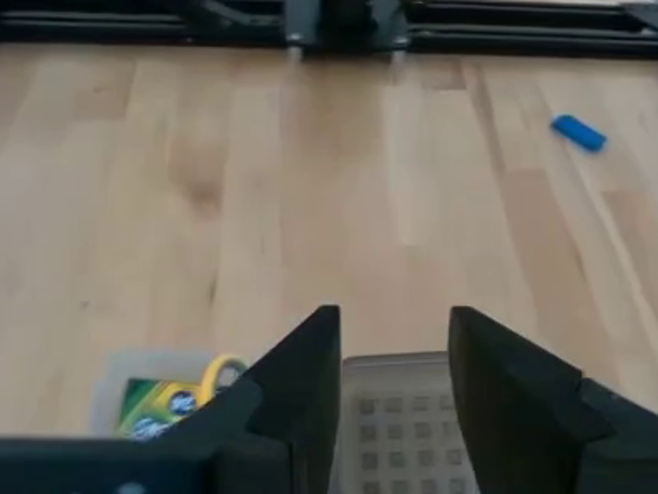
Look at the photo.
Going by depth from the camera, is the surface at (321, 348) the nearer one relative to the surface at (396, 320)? yes
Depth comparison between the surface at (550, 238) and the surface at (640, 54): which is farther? the surface at (640, 54)
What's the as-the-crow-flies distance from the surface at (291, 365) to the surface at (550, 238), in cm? 40.8 cm
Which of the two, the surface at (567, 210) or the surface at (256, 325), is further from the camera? the surface at (567, 210)
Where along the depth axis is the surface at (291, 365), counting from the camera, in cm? 8.1 cm
